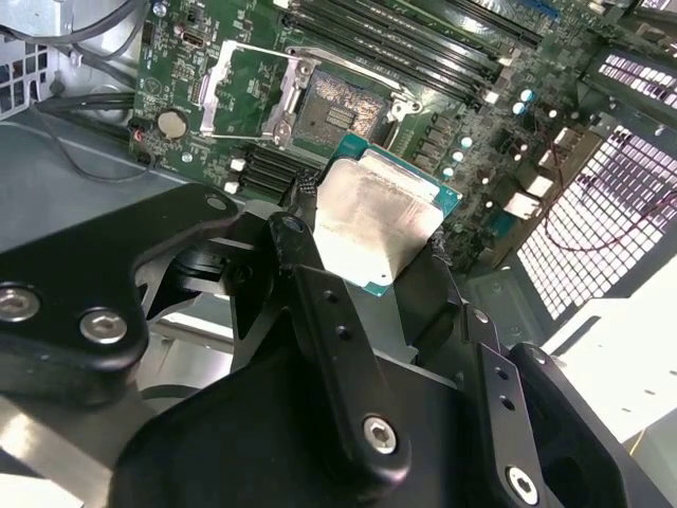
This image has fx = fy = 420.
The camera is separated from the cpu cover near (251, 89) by 29.6 cm.
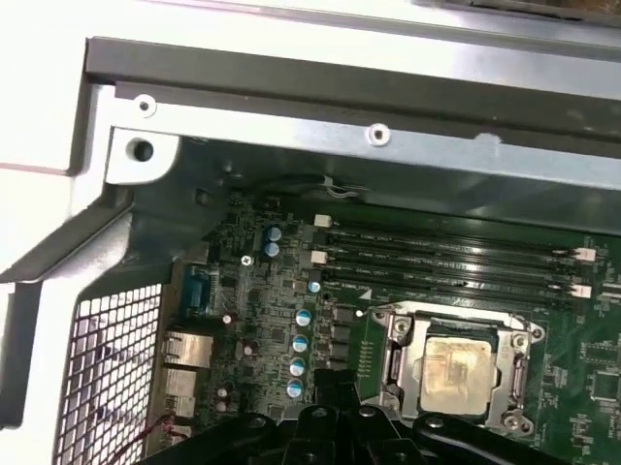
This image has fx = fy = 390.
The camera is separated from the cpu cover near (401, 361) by 22.0 cm.
